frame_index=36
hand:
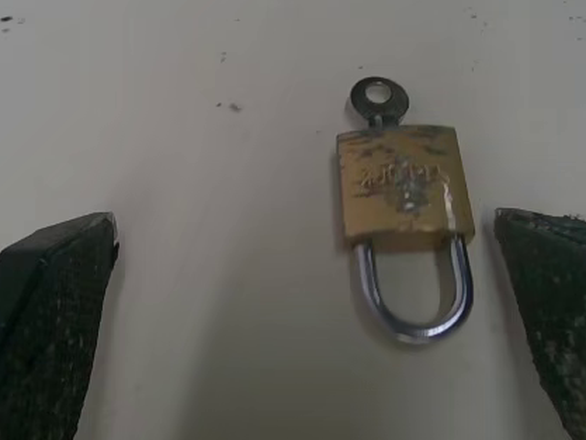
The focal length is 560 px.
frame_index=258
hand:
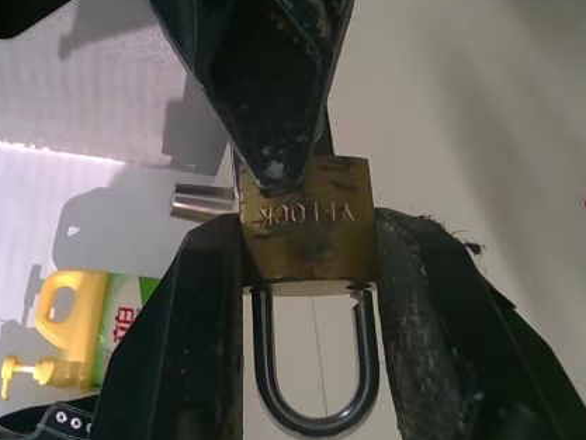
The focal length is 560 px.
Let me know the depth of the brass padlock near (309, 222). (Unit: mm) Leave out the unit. 92
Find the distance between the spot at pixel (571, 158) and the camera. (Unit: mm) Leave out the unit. 171
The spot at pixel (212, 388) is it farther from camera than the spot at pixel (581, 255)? no
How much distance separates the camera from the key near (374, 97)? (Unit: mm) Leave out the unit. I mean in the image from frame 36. 118
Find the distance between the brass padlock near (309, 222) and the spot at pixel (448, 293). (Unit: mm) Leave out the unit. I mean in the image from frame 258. 28
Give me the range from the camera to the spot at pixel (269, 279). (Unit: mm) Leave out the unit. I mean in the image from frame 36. 104
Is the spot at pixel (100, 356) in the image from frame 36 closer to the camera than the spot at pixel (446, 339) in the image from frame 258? no
